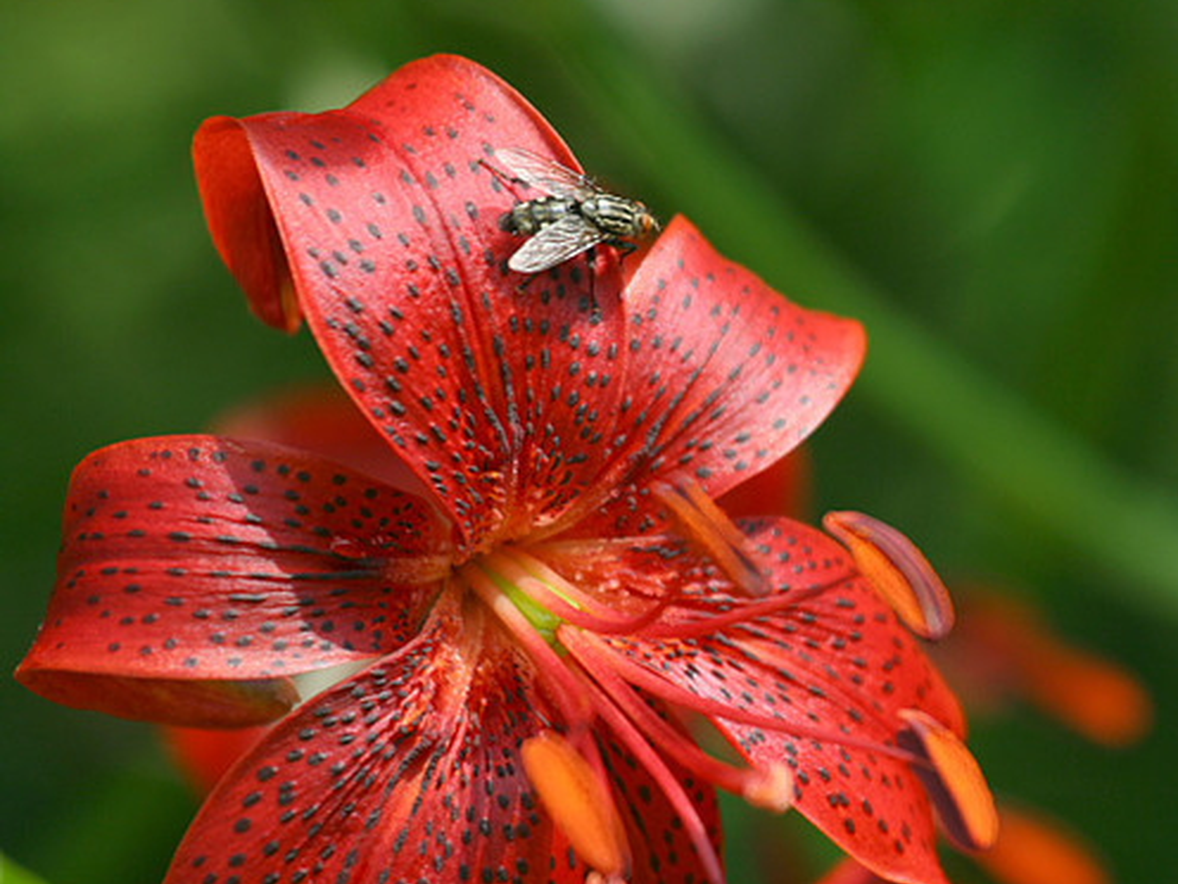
The maximum extent of the fly is roughly 13mm.
Measured across, the lily petal at (428,286) comes to 25mm.
To fit around the fly, the fingers should spread 8mm.
